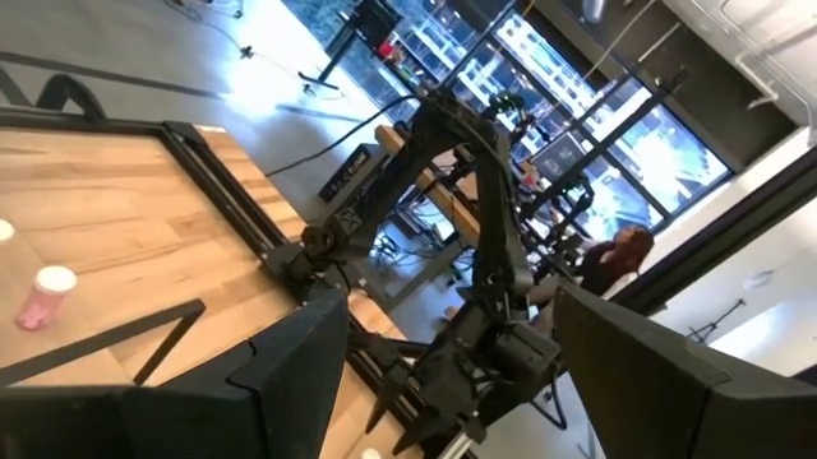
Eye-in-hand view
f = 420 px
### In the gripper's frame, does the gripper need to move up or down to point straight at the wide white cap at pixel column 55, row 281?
down

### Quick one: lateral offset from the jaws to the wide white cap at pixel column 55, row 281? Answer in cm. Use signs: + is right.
-31.4

